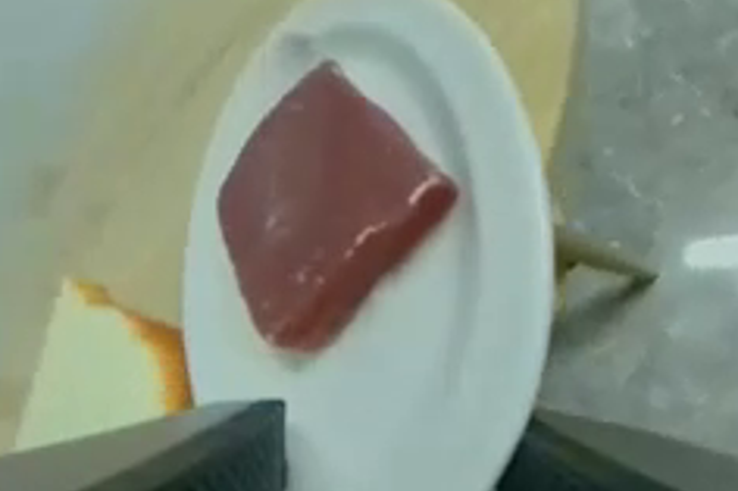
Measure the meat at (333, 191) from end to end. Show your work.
Physical size ≈ 6.0 cm
Endpoints: (241, 292), (397, 122)
Size in the image = √((397 − 241)² + (292 − 122)²) = 231 px
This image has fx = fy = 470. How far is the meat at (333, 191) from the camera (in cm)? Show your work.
Distance from the camera = focal length × physical size ÷ size in the image = 470 × 6.0 ÷ 231 = 12.2 cm
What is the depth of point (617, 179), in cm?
80.5
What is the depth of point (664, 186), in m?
0.75
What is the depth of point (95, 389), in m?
0.15
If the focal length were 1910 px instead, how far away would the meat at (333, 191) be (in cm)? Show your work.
Distance from the camera = focal length × physical size ÷ size in the image = 1910 × 6.0 ÷ 231 = 49.6 cm
